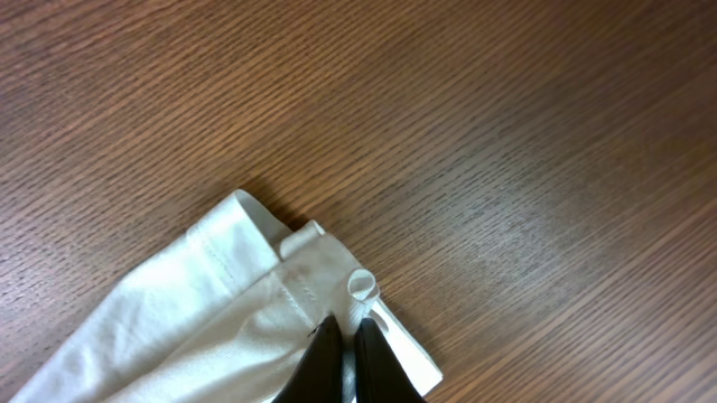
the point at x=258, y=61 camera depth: 14 cm
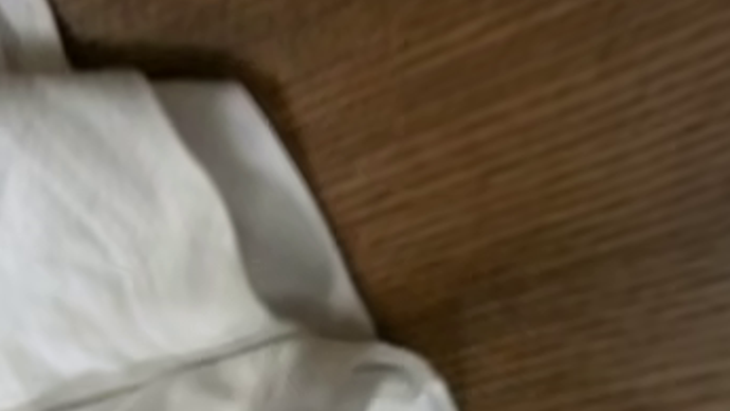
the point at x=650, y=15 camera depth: 11 cm
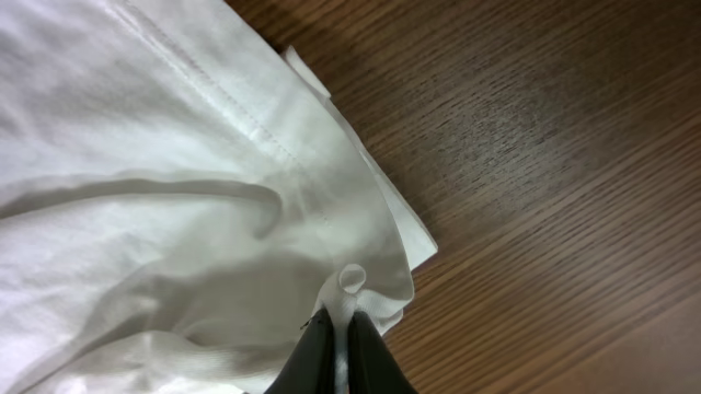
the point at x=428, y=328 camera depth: 20 cm
